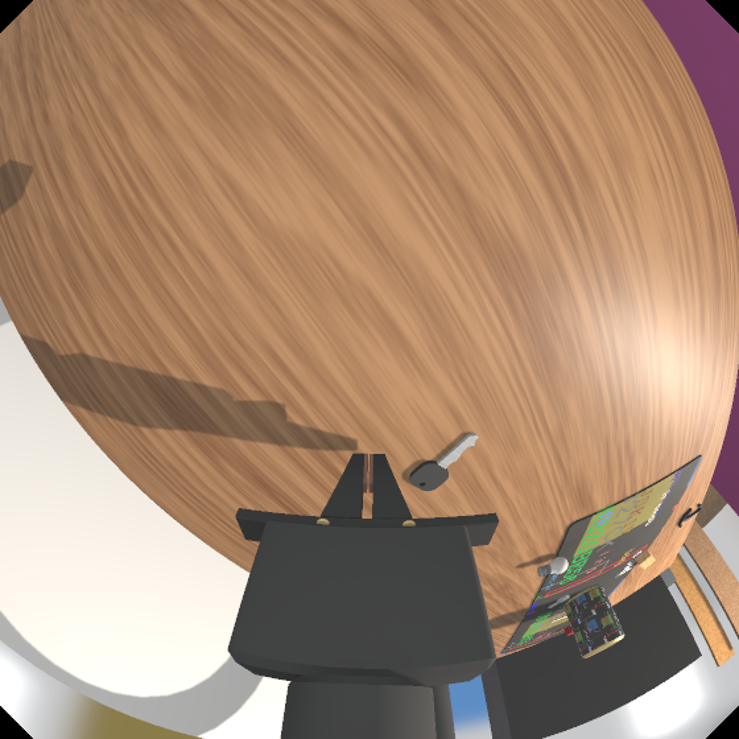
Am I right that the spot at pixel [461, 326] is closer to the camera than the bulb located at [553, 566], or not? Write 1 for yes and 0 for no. 1
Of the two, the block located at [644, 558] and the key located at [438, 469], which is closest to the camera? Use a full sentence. In the depth comparison of the block located at [644, 558] and the key located at [438, 469], the closer one is the key.
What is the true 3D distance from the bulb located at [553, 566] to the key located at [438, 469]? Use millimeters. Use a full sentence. distance from the bulb located at [553, 566] to the key located at [438, 469] is roughly 212mm
